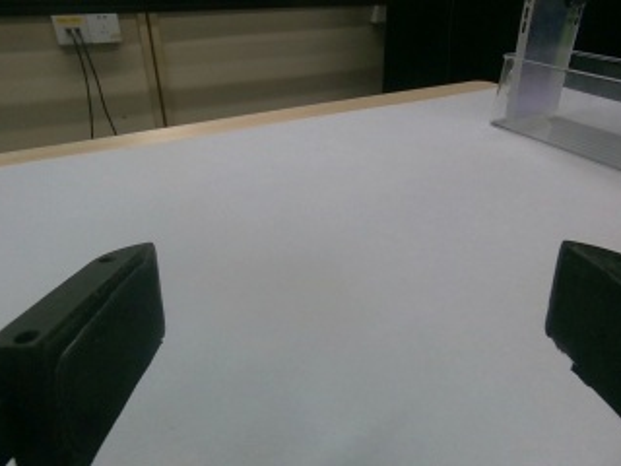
distance camera to the surface at (14, 197): 30.8 cm
distance from camera to the surface at (604, 144): 37.9 cm
the surface at (482, 129) depth (from camera): 45.5 cm
distance camera to the surface at (261, 412): 17.2 cm
Euclidean the surface at (179, 22)–the surface at (259, 127): 114.8 cm
3D distance between the surface at (261, 412) and the surface at (222, 28): 151.9 cm
the surface at (179, 22) behind the surface at (259, 127) (depth): 92.2 cm
